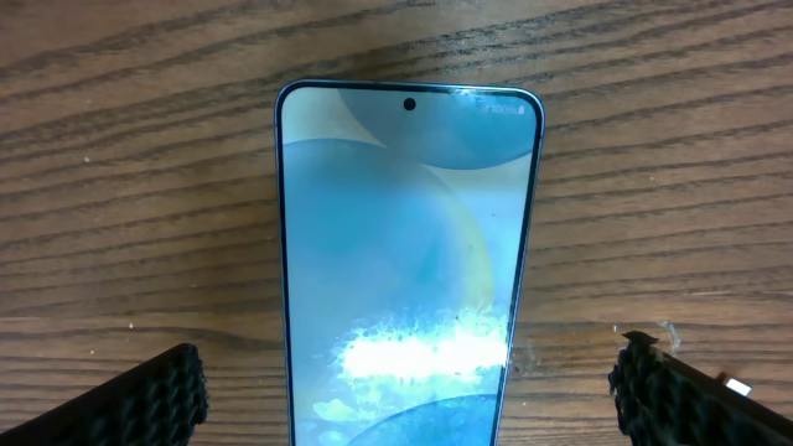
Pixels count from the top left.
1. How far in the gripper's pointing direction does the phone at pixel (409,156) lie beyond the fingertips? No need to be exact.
roughly 0.04 meters
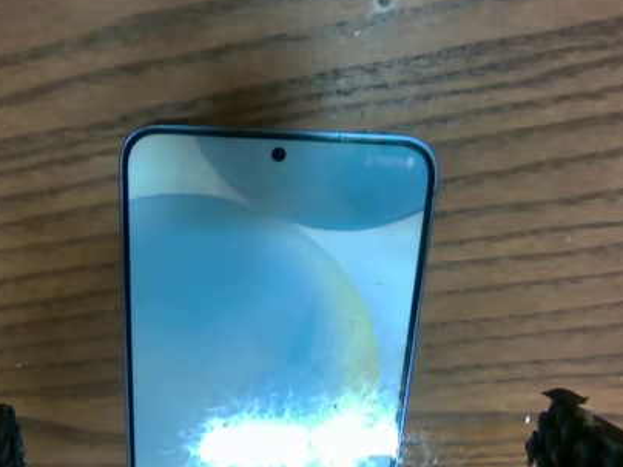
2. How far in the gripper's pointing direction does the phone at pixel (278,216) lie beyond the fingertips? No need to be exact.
roughly 0.04 meters
